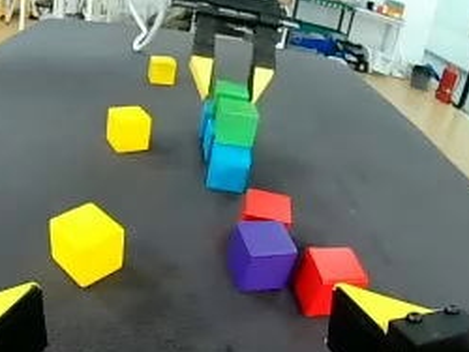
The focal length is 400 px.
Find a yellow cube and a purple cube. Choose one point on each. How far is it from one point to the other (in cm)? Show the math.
Yellow cube: at (87, 238), depth ≈ 19.7 cm
Purple cube: at (261, 253), depth ≈ 21.1 cm
Difference in the image plane ≈ 9.3 cm
Depth difference = 21.1 − 19.7 = 1.4 cm
Straight-line distance = √(difference in the image plane² + depth difference²) = √(9.3² + 1.4²) = 9.4 cm
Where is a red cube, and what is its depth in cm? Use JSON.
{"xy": [325, 268], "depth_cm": 20.6}
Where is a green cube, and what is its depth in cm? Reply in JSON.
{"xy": [237, 118], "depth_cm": 30.7}
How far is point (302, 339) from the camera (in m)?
0.19
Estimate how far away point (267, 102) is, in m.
0.52
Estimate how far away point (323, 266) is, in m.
0.21
